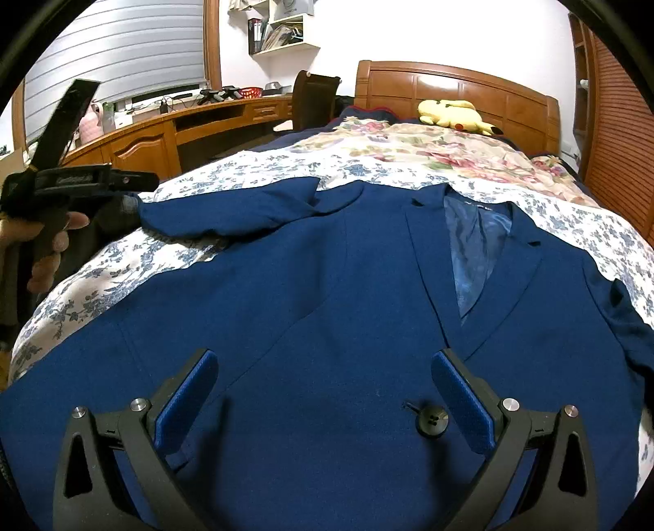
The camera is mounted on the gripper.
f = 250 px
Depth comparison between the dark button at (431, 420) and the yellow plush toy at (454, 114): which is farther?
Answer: yellow plush toy
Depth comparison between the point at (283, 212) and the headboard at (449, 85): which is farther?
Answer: headboard at (449, 85)
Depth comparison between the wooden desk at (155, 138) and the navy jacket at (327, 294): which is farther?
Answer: wooden desk
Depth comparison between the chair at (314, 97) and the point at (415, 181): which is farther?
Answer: chair at (314, 97)
